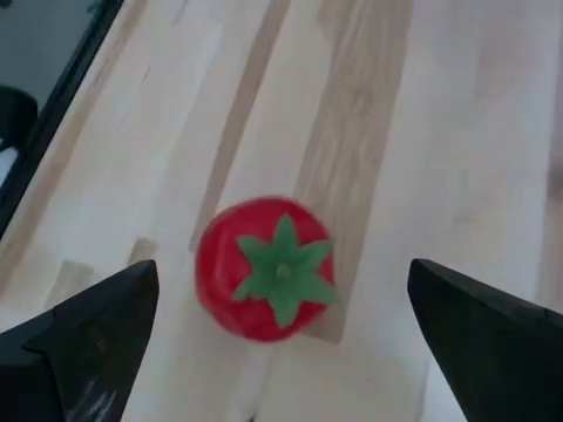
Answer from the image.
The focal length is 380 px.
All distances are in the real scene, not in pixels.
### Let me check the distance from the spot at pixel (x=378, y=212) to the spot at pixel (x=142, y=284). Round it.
About 16 centimetres.

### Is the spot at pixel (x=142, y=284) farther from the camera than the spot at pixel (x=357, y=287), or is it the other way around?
The spot at pixel (x=357, y=287).

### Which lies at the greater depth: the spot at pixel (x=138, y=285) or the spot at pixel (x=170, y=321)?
The spot at pixel (x=170, y=321).

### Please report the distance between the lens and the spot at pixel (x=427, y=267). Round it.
About 10 centimetres.

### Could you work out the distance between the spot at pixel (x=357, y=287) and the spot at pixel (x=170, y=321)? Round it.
About 11 centimetres.

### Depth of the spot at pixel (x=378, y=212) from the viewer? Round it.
About 22 centimetres.

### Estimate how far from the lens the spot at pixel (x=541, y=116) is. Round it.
About 23 centimetres.

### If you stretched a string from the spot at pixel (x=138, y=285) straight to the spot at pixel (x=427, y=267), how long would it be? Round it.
About 7 centimetres.

